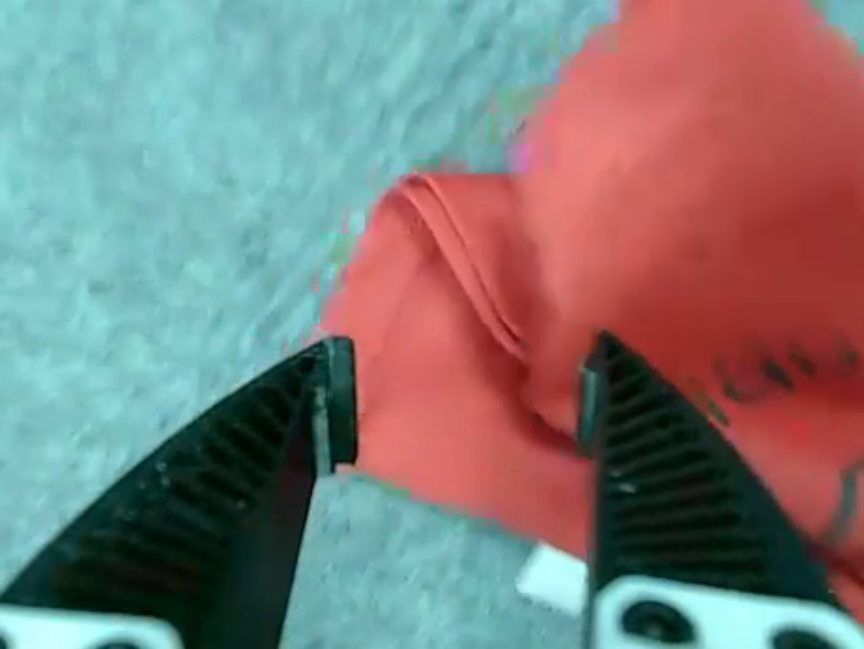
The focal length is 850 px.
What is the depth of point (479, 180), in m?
0.183
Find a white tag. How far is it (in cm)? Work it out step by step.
Location: (558, 582)
Edge pixels: (544, 605), (565, 553)
Apparent size = √((565 − 544)² + (605 − 553)²) = 56 px
Real size ≈ 1.3 cm
Distance = focal length × real size / apparent size = 850 × 1.3 / 56 = 19.7 cm
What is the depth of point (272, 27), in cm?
19.0
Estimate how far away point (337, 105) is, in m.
0.191
